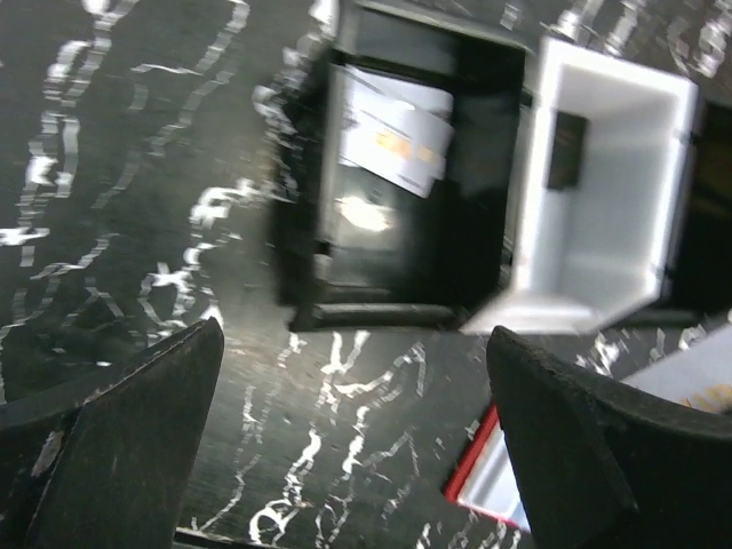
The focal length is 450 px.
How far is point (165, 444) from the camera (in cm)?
10.7
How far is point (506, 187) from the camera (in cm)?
25.8
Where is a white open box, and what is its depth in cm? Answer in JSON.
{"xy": [606, 229], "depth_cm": 33.0}
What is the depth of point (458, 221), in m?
0.30
